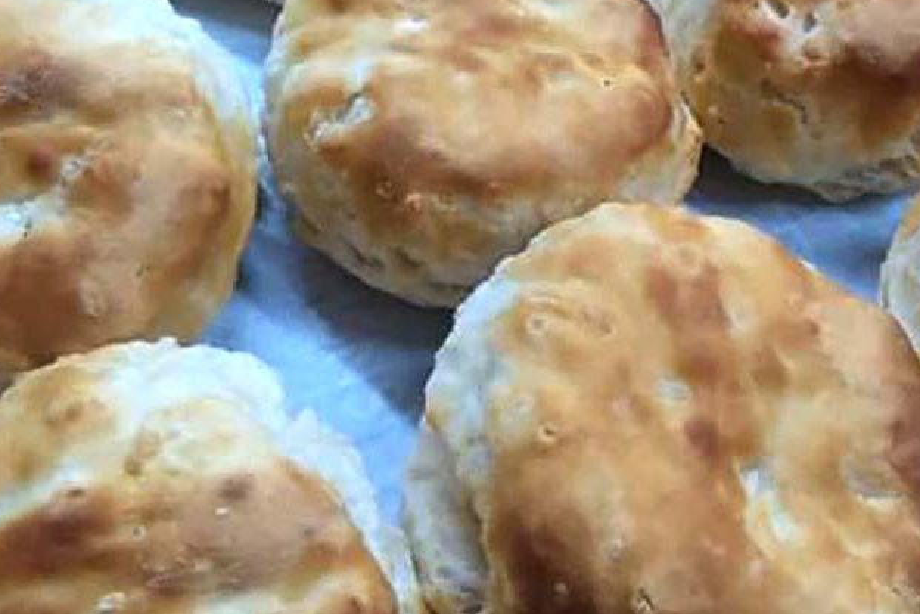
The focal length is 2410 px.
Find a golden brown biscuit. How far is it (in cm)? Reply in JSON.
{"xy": [466, 99], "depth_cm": 42.7}
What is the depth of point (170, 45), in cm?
42.6
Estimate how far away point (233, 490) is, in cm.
36.5
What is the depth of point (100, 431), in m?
0.370
